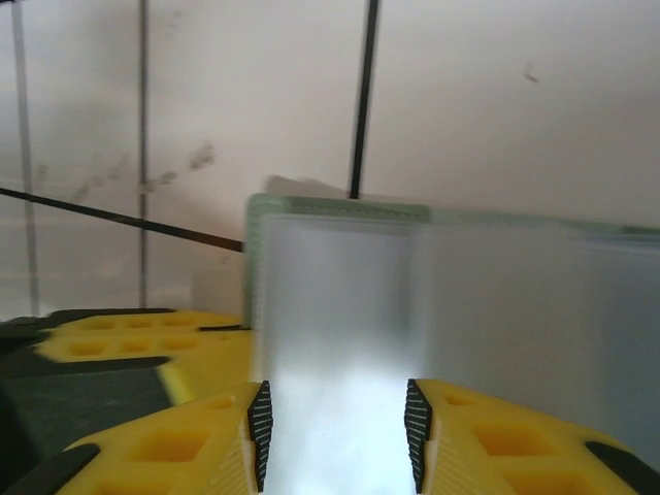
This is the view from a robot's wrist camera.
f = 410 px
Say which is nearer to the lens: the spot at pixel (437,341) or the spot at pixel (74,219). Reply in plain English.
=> From the camera's viewpoint, the closer of the spot at pixel (437,341) and the spot at pixel (74,219) is the spot at pixel (437,341).
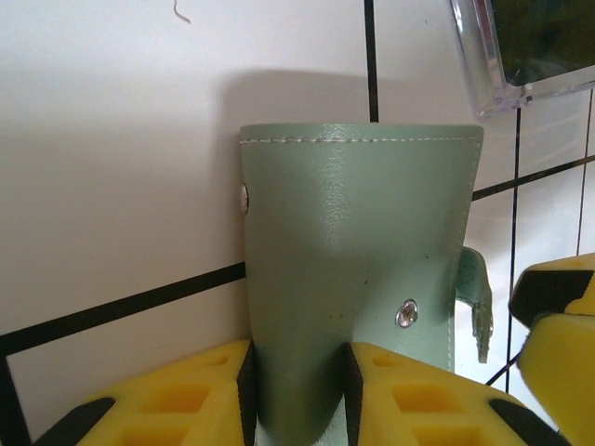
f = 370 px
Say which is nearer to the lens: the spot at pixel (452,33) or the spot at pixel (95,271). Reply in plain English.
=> From the camera's viewpoint, the closer of the spot at pixel (452,33) and the spot at pixel (95,271) is the spot at pixel (95,271).
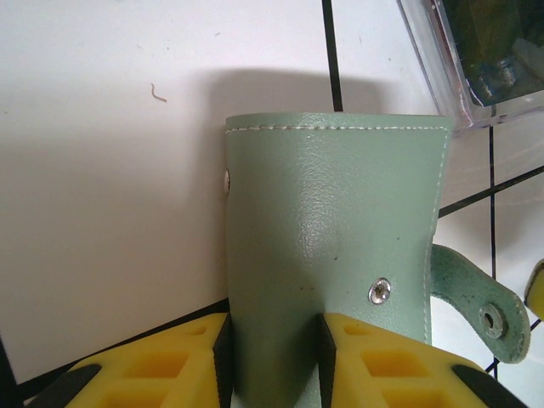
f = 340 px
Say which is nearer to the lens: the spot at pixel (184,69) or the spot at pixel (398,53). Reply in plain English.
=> From the camera's viewpoint, the closer of the spot at pixel (184,69) and the spot at pixel (398,53) is the spot at pixel (184,69).
